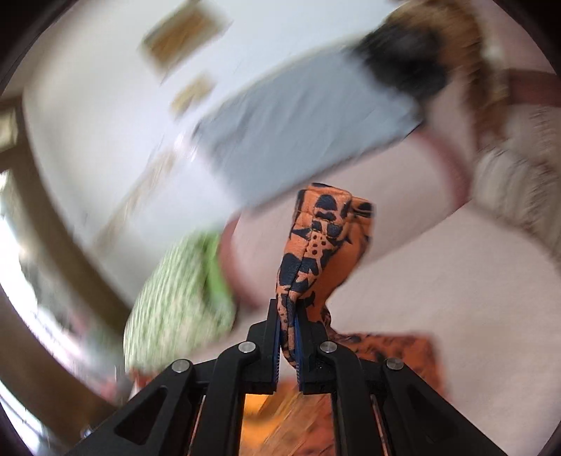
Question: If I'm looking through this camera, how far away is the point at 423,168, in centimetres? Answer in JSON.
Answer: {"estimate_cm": 45.6}

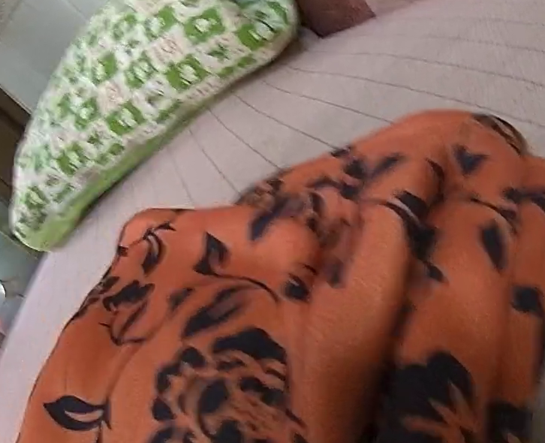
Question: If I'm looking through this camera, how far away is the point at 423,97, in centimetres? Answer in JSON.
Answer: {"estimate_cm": 29.4}

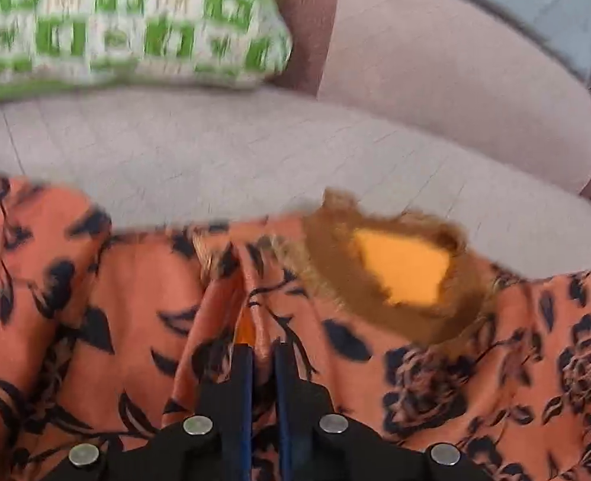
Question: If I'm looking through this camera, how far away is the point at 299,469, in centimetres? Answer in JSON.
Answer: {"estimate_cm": 6.8}

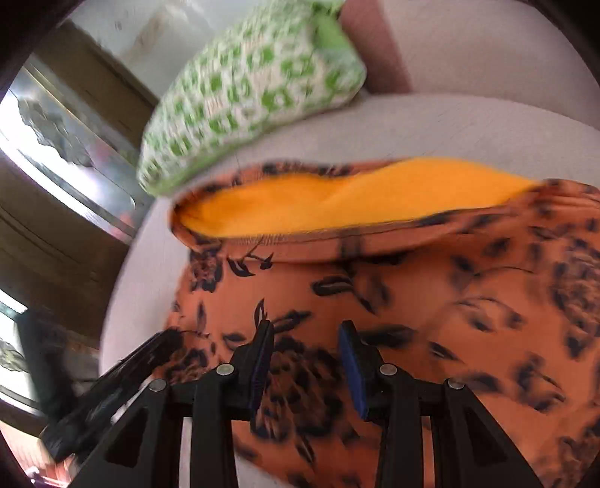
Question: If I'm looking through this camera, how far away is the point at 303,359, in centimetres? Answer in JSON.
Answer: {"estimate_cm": 15.4}

